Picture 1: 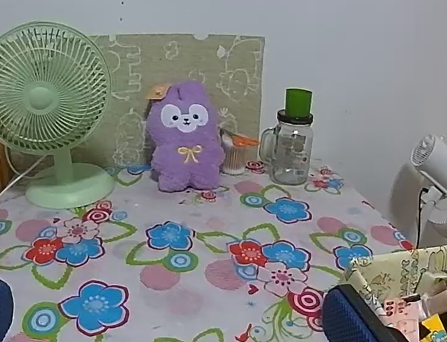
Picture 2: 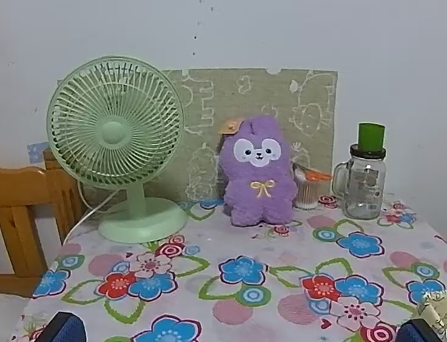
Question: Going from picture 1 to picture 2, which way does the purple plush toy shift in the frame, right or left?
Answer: right

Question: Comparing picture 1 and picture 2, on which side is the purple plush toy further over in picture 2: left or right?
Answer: right

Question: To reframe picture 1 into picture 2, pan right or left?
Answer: left

